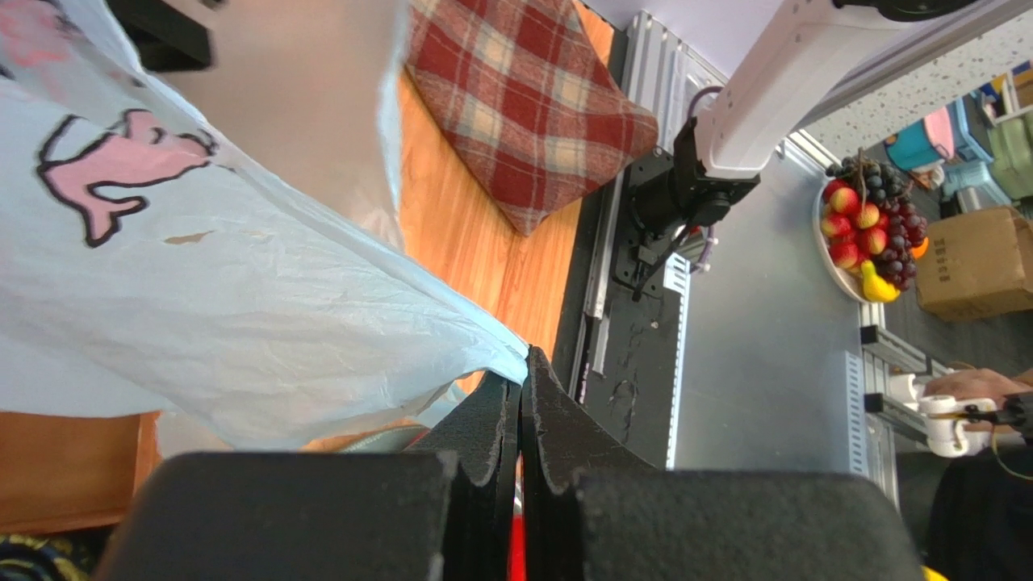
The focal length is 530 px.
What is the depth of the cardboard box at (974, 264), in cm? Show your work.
Real span ≈ 56.7 cm
Endpoints: (974, 211), (974, 319)
Apparent span = 319 − 211 = 108 px
Depth = focal length × real span / apparent span = 530 × 56.7 / 108 = 278.2 cm
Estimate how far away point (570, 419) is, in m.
0.094
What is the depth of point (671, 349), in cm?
57.8
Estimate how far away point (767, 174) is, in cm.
77.8
